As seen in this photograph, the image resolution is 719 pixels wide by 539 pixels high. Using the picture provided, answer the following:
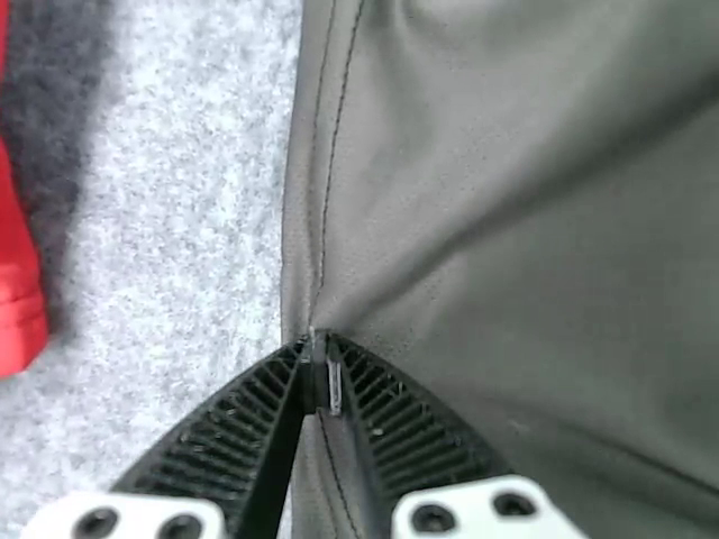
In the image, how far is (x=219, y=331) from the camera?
0.479 feet

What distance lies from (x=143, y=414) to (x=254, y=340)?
40 mm

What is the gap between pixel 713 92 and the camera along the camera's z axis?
0.127 meters

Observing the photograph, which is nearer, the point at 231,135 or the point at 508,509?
the point at 508,509

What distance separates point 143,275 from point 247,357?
0.038 m

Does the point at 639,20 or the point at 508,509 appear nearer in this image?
the point at 508,509

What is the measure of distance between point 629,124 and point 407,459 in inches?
3.98

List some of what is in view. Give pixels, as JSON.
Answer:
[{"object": "red shirt", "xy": [17, 282]}]

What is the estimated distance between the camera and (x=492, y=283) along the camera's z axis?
137 mm

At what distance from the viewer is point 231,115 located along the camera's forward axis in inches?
5.54

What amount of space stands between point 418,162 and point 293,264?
1.68 inches

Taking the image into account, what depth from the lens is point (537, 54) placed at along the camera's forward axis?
0.130m

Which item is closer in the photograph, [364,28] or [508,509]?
[508,509]

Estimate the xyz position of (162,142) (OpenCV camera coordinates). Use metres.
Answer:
(-0.051, -0.034, 0.143)

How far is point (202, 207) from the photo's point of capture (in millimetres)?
144

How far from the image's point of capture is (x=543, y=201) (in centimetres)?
13.3

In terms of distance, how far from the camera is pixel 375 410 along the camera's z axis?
9.9 cm

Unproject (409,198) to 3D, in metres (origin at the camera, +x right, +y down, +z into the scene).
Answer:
(0.017, -0.017, 0.135)
